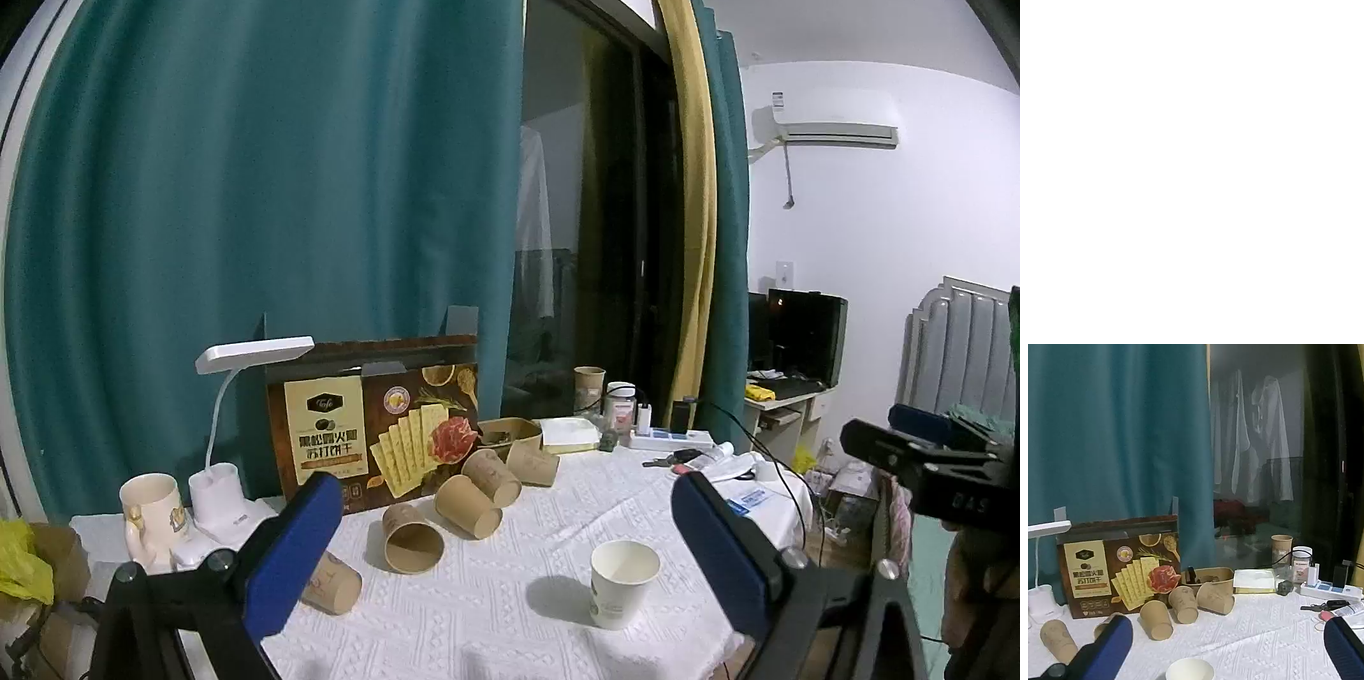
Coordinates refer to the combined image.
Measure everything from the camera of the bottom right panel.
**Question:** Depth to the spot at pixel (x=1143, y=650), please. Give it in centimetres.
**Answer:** 50.1 cm

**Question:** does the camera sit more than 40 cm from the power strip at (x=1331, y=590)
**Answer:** Yes

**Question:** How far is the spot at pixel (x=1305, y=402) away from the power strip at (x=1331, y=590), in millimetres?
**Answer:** 1162 mm

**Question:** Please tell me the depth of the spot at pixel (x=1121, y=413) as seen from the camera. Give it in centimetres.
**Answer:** 71.1 cm

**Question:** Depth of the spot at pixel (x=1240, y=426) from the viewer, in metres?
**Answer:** 1.378 m

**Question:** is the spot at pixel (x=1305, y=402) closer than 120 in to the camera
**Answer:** Yes

